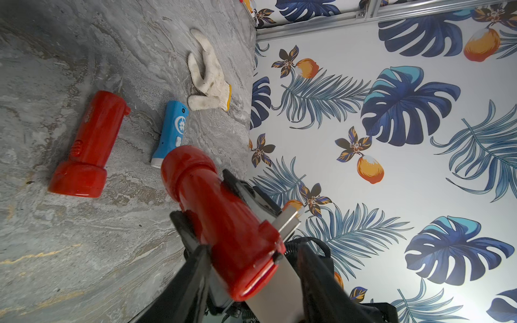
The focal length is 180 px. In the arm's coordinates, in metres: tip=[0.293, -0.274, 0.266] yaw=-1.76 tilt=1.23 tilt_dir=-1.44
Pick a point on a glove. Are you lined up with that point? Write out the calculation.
Glove: pixel (212, 85)
Where the gripper would land if lowered straight down: (255, 254)
Gap right in the picture ~ 0.299 m (measured in the arm's xy plane; from this camera angle, the point appears left of the landing spot)
Gap up in the picture ~ 0.142 m
Picture right, in the arm's axes = (cos(yaw), sin(yaw)) = (cos(-1.76), sin(-1.76)) = (-0.188, -0.982)
Picture up, in the arm's axes = (-sin(yaw), cos(yaw)) = (0.982, -0.188)
Move = gap right * picture right + gap up * picture up = 0.299 * (-0.188, -0.982) + 0.142 * (0.982, -0.188) = (0.083, -0.320) m
New position = tip + move = (0.293, -0.274) + (0.083, -0.320) = (0.376, -0.594) m
Length of the move = sqrt(0.083**2 + (-0.320)**2) = 0.331 m
Lined up (within 0.02 m)? 0.331 >= 0.02, so no
